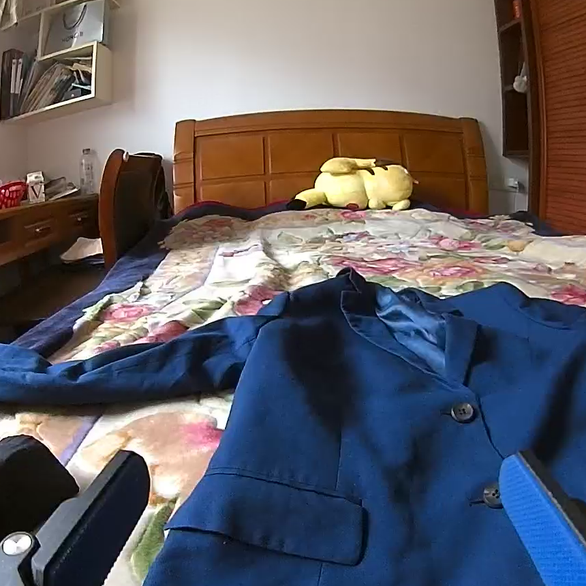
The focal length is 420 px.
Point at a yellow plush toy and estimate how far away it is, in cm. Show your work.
Pixel: (376, 184)
Endpoints: (315, 182), (412, 185)
Size in pixels = √((412 - 315)² + (185 - 182)²) = 97 px
Physical size ≈ 37.7 cm
Depth = focal length × physical size / size in pixels = 420 × 37.7 / 97 = 163.2 cm
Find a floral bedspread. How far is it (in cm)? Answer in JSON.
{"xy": [225, 267], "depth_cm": 99.8}
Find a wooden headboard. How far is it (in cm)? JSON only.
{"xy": [255, 159], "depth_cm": 169.2}
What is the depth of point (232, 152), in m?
1.678
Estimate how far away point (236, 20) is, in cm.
151.1
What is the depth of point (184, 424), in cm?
35.6
